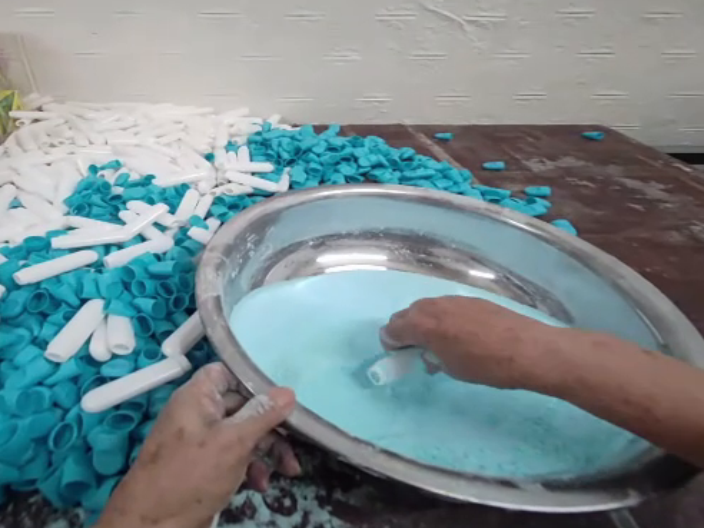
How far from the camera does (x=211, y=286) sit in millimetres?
368

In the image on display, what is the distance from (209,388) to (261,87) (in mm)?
761

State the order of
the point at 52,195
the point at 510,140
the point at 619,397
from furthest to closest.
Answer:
the point at 510,140
the point at 52,195
the point at 619,397

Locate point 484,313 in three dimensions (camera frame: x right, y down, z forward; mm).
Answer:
(81, 38, 355)

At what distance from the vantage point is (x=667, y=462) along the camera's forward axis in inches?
13.33

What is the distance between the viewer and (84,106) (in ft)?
2.33

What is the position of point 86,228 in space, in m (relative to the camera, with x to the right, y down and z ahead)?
(-0.295, -0.044, 0.456)

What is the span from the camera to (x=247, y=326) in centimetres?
42.3

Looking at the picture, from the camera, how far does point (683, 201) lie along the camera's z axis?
86.5cm

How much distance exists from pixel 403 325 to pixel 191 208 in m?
0.34

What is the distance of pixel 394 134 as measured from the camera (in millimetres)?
935

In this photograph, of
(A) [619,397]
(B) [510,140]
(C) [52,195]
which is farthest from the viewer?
(B) [510,140]

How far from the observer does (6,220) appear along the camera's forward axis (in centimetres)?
46.2

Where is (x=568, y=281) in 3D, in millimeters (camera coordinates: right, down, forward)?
(186, 12, 496)

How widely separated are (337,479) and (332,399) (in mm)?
69

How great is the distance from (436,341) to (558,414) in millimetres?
124

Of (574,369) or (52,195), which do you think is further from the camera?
(52,195)

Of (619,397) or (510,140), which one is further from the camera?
(510,140)

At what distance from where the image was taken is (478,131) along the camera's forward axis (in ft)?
3.30

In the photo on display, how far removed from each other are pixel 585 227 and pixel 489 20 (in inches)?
20.05

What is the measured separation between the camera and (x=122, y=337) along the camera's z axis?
36.9 cm

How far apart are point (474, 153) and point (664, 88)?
50.9cm
